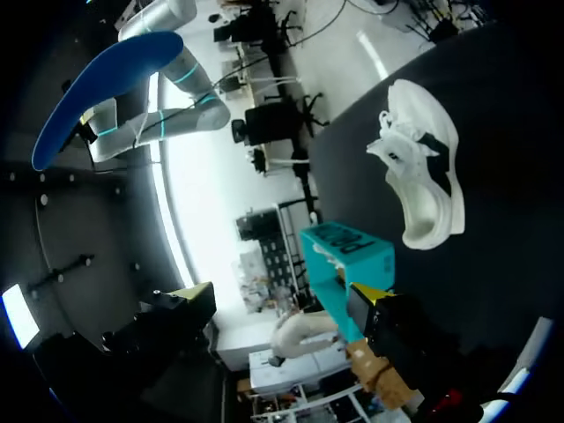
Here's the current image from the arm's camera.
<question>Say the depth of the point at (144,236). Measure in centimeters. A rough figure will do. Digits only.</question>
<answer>254</answer>
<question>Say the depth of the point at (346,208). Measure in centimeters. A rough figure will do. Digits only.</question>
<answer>64</answer>
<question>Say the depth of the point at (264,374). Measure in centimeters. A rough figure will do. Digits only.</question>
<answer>217</answer>
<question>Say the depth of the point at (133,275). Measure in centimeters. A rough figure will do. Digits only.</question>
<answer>217</answer>
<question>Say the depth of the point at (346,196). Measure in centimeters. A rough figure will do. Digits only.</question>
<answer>62</answer>
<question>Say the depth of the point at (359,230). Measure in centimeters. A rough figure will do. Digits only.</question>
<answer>58</answer>
